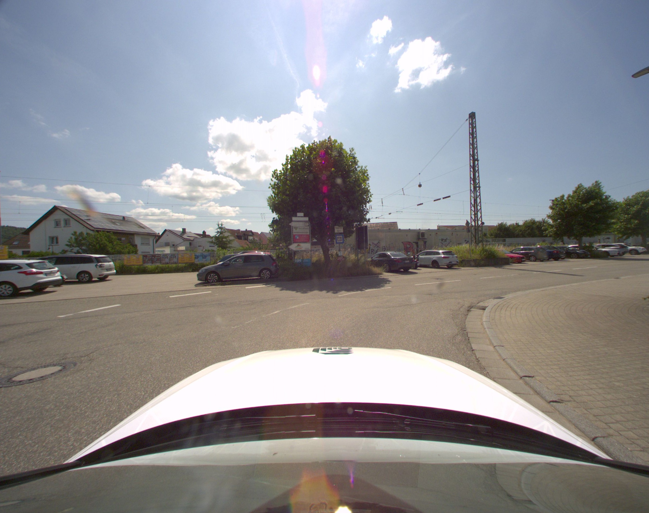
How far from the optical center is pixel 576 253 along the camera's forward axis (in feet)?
87.6

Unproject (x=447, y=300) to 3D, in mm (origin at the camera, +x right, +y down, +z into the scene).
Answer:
(3739, 1407, 7644)

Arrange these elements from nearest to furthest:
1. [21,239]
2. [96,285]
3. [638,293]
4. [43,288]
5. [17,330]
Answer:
[17,330], [638,293], [43,288], [96,285], [21,239]

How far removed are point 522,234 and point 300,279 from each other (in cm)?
7149

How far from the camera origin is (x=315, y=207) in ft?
51.2

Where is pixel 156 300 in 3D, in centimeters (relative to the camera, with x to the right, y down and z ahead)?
(-618, 161, 869)

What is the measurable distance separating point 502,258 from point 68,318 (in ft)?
84.2

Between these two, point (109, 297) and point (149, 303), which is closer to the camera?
point (149, 303)

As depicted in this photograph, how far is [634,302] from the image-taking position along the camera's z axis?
6.33 metres

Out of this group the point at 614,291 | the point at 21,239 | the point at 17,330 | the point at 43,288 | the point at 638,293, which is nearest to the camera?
the point at 17,330

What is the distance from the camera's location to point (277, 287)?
1093cm

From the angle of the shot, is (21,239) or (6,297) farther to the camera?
(21,239)

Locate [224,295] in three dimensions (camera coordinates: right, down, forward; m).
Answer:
(-4.02, 1.55, 9.33)

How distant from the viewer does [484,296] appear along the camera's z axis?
8.17m

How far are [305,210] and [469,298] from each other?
33.6 feet

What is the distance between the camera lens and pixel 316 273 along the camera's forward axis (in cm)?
1384

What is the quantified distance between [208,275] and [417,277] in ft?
36.7

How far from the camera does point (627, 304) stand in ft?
19.6

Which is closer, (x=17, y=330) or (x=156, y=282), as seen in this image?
(x=17, y=330)

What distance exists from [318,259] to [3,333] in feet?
43.9

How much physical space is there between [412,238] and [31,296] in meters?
26.0

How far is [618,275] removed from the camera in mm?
12631

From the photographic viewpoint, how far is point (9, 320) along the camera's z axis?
655 cm
